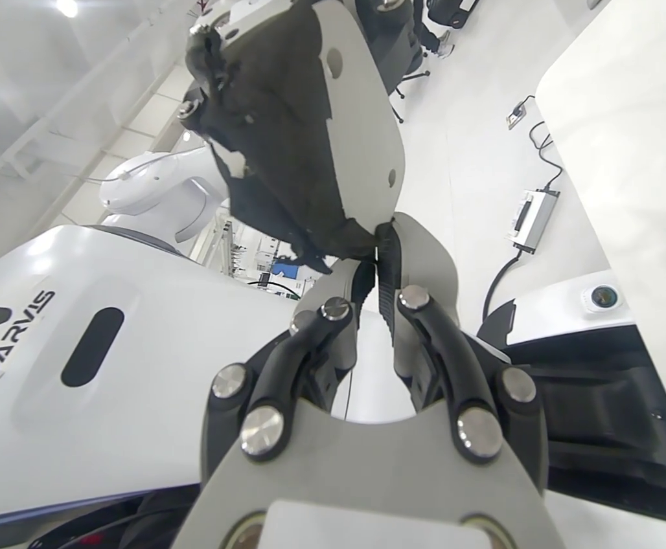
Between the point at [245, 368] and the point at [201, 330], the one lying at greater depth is the point at [201, 330].
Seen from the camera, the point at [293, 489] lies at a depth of 61 mm.
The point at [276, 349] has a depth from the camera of 84 mm.
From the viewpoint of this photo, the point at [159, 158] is 440 mm away.
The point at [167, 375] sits 342 mm from the camera.
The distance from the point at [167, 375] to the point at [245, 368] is 302 mm.
